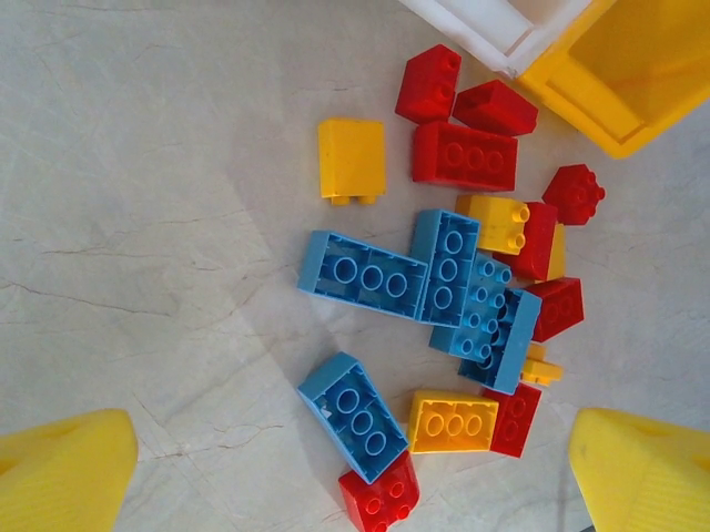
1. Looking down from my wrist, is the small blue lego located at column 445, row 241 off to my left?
No
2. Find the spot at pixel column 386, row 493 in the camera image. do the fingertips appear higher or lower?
Higher
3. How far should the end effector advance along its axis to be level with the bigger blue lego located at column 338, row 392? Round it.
10 cm
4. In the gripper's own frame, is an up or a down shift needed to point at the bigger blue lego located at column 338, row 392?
Down
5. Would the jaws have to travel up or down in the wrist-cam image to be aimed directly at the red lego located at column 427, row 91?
Up
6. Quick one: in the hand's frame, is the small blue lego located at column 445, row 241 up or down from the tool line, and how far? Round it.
2 cm down
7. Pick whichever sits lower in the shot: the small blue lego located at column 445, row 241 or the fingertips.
The fingertips
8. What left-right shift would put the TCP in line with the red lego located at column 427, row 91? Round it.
4 cm right
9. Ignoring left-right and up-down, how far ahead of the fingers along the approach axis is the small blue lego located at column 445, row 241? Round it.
16 cm
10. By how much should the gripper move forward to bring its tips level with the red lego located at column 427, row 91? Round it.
17 cm
